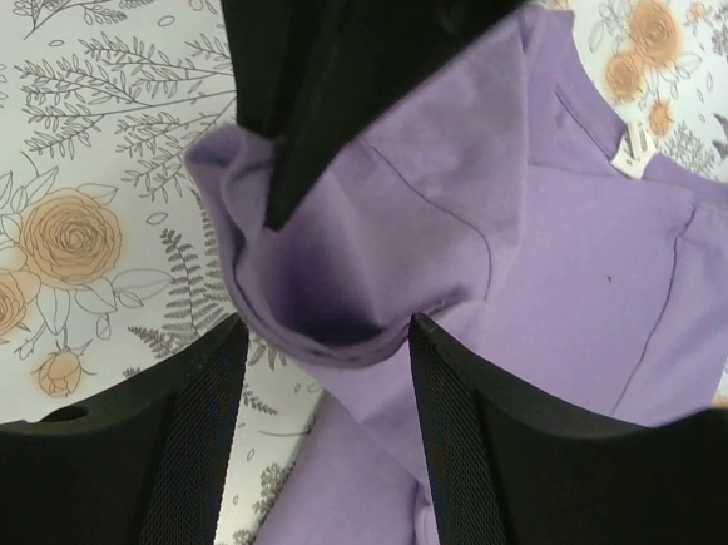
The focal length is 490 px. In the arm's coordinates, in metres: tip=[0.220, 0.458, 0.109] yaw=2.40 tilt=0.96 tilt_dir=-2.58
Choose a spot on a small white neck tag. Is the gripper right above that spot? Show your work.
Small white neck tag: at (635, 154)
Going straight down, the gripper lands at: (264, 307)
Gap right in the picture: about 0.235 m
Gap up in the picture: about 0.092 m
Picture right, in the arm's axes = (cos(yaw), sin(yaw)) = (cos(2.40), sin(2.40)) = (-0.737, 0.675)
Picture up, in the arm's axes = (-sin(yaw), cos(yaw)) = (-0.675, -0.737)
Move = gap right * picture right + gap up * picture up = 0.235 * (-0.737, 0.675) + 0.092 * (-0.675, -0.737) = (-0.235, 0.091) m
Target = tip + move = (0.220, 0.458) + (-0.235, 0.091) = (-0.015, 0.549) m
Distance to move = sqrt((-0.235)^2 + 0.091^2) = 0.252 m
Lined up (within 0.02 m)? 0.252 >= 0.02, so no
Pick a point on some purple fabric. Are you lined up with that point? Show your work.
Purple fabric: at (479, 211)
Going straight down, the gripper lands at: (264, 307)
Gap right in the picture: about 0.100 m
Gap up in the picture: about 0.047 m
Picture right, in the arm's axes = (cos(yaw), sin(yaw)) = (cos(2.40), sin(2.40)) = (-0.737, 0.675)
Picture up, in the arm's axes = (-sin(yaw), cos(yaw)) = (-0.675, -0.737)
Move = gap right * picture right + gap up * picture up = 0.100 * (-0.737, 0.675) + 0.047 * (-0.675, -0.737) = (-0.105, 0.033) m
Target = tip + move = (0.220, 0.458) + (-0.105, 0.033) = (0.115, 0.491) m
Distance to move = sqrt((-0.105)^2 + 0.033^2) = 0.110 m
Lined up (within 0.02 m)? 0.110 >= 0.02, so no
